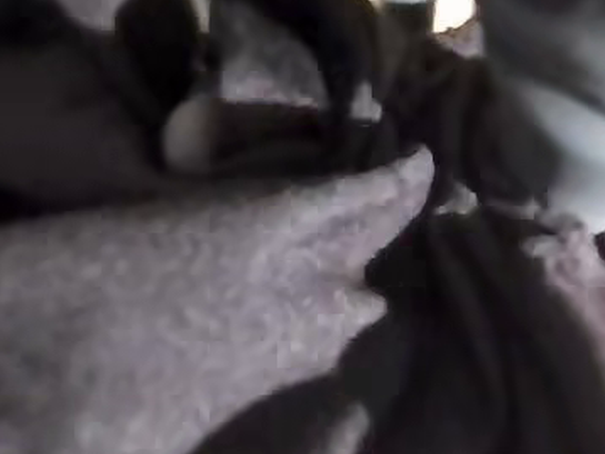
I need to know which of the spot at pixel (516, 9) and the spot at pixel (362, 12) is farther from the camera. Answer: Of the spot at pixel (516, 9) and the spot at pixel (362, 12), the one with the larger depth is the spot at pixel (362, 12).
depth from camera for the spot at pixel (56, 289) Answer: The depth of the spot at pixel (56, 289) is 7.1 centimeters.
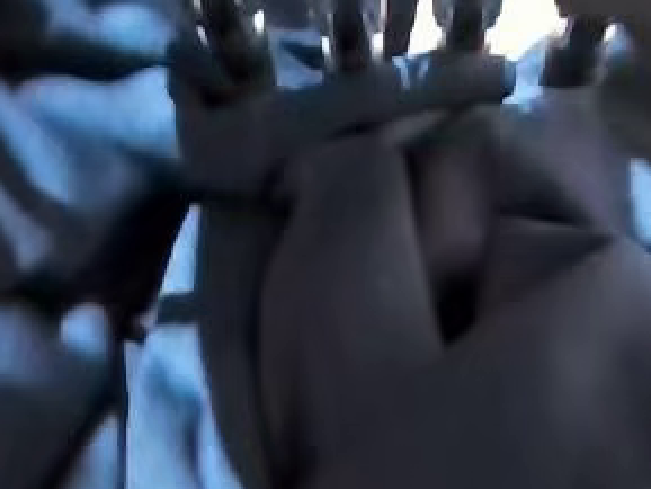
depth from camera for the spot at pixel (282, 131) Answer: The depth of the spot at pixel (282, 131) is 13.7 centimeters.
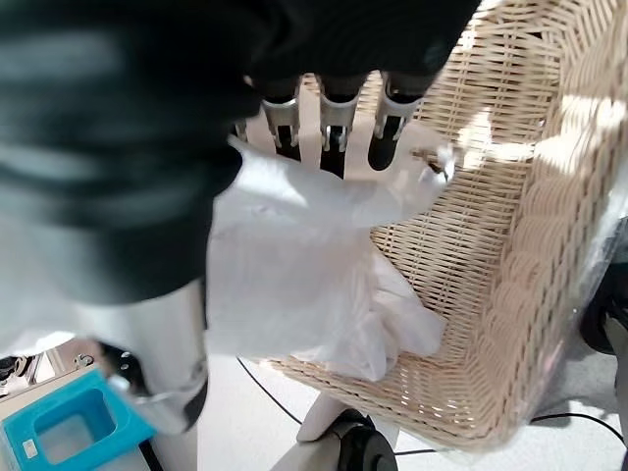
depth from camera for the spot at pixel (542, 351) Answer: The depth of the spot at pixel (542, 351) is 20.9 centimeters.
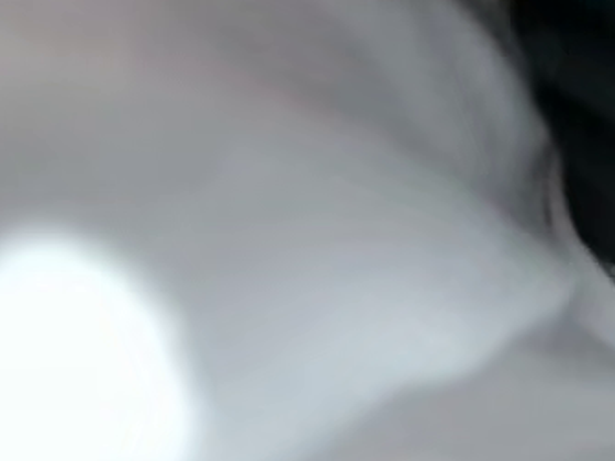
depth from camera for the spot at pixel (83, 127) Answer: The depth of the spot at pixel (83, 127) is 8.9 centimeters.
